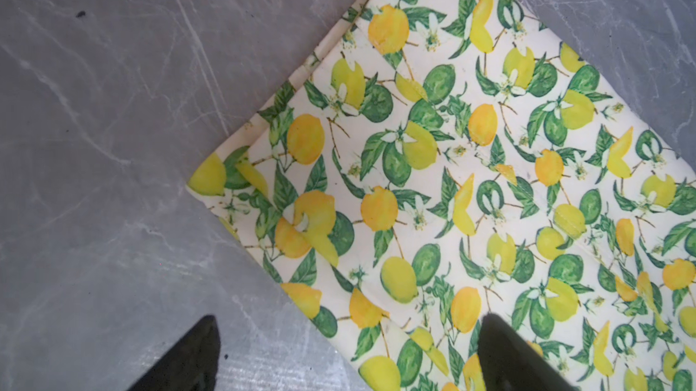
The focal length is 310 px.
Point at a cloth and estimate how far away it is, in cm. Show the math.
Location: (444, 180)
Endpoints: (369, 384), (626, 104)
Apparent span = sqrt((626 - 369)**2 + (384 - 104)**2) = 380 px
Physical span ~ 23.0 cm
Depth = focal length * physical span / apparent span = 310 * 23.0 / 380 = 18.8 cm
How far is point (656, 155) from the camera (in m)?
0.21
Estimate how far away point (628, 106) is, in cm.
23.2
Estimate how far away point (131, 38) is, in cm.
15.2
